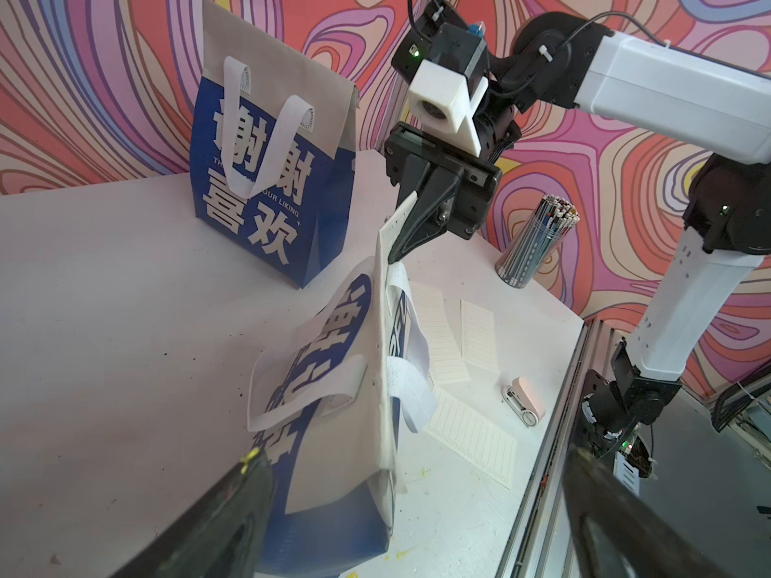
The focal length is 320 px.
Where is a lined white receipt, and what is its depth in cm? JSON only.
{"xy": [458, 426], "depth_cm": 44.2}
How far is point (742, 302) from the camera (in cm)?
63.9
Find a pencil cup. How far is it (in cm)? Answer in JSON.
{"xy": [555, 217], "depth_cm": 63.1}
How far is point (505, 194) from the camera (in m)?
0.820
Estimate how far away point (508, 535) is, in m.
0.373
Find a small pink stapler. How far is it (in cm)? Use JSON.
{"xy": [520, 394], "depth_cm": 49.4}
